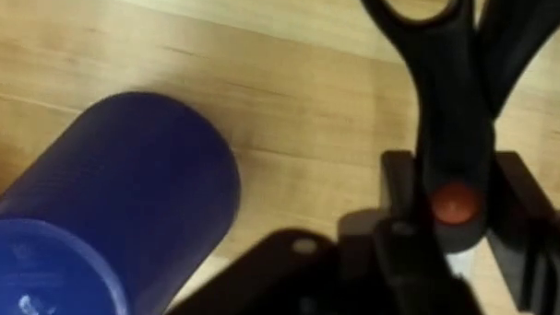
In terms of distance to the camera, which is greater: the spot at pixel (x=65, y=232) or the spot at pixel (x=422, y=2)? the spot at pixel (x=422, y=2)
How far does the camera sit from the spot at pixel (x=414, y=229)? Give it in millimeters. Roughly is fine. Write numbers in words. one hundred twenty-four millimetres
Is the spot at pixel (x=165, y=49) farther from the camera than the spot at pixel (x=140, y=270), or is it the other way around? the spot at pixel (x=165, y=49)
Need depth of the spot at pixel (x=148, y=64) from the camera. Give it in millimeters. Roughly is fine. Write numbers in words. two hundred eighty-six millimetres
Estimate the distance between the camera and the spot at pixel (x=52, y=82). Give it in millimeters. Roughly is fine. Write numbers in words. two hundred ninety-seven millimetres
Measure the spot at pixel (x=422, y=2) to the spot at pixel (x=148, y=64), straight line. Give it in millimeters. Roughly is fine. Write numbers in words. one hundred sixteen millimetres
